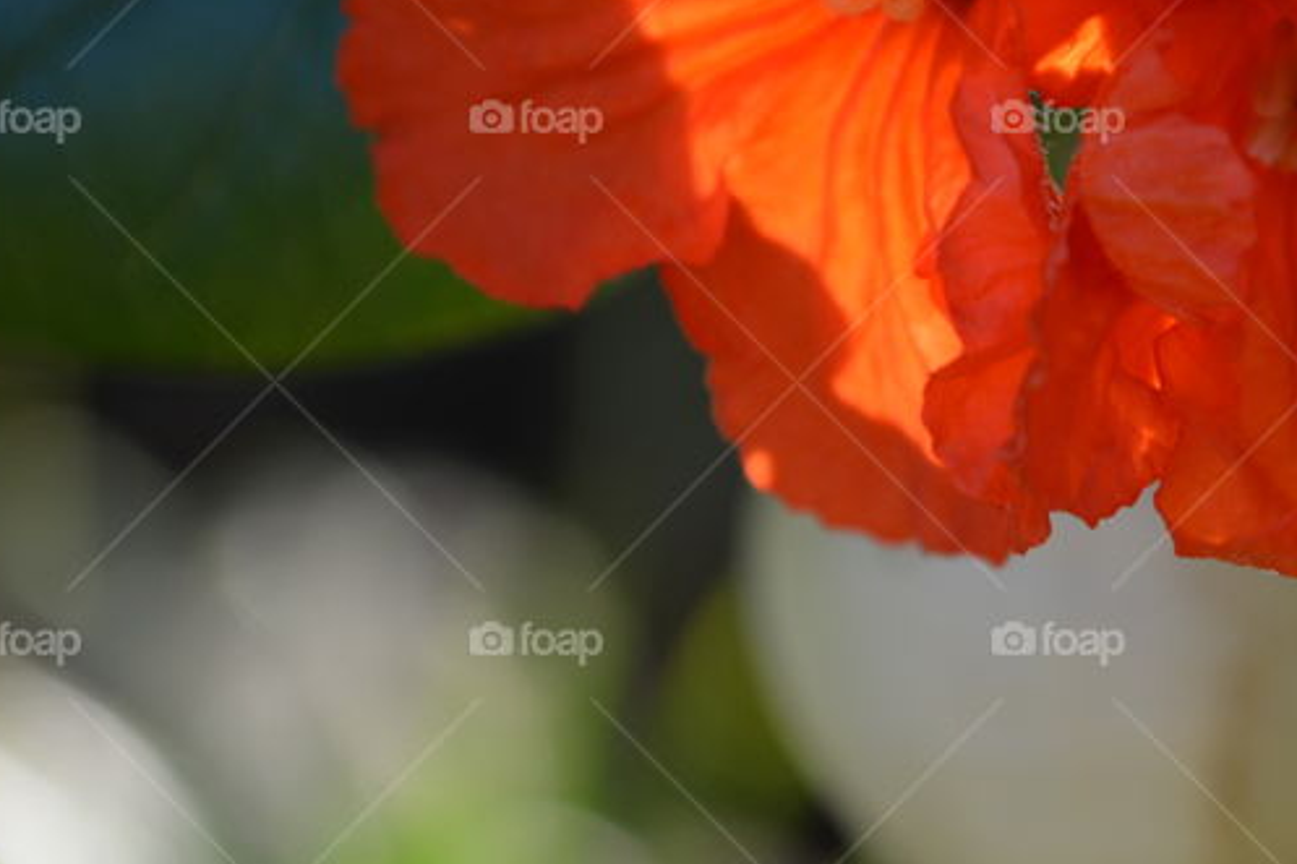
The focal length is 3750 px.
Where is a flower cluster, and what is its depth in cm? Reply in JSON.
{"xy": [1042, 37], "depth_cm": 12.7}
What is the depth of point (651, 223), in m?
0.140
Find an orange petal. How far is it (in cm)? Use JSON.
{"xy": [844, 291], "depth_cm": 14.2}
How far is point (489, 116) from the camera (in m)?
0.139
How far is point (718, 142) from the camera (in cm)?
14.2
